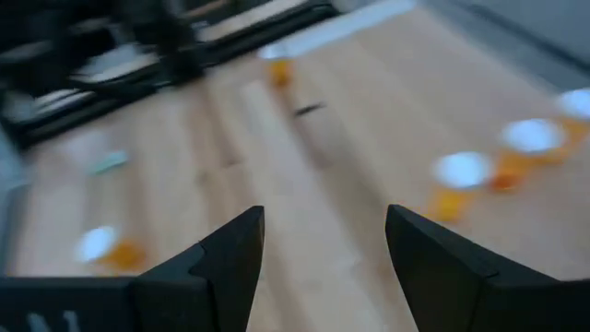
To put a marker next to the white cap @ column 462, row 170 on the side nearest the white strip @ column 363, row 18, should it go on the right or left of the white cap @ column 462, row 170 in the photo?
left

Which way in the image should the white strip be dragged so it ends up nearer the white cap @ column 462, row 170, left or right?
right

If the camera fired its flash, would the white cap @ column 462, row 170 catch less of that light than the white strip?
no

Rotate this image 180 degrees: would the white strip then appear higher than the white cap @ column 462, row 170?
no

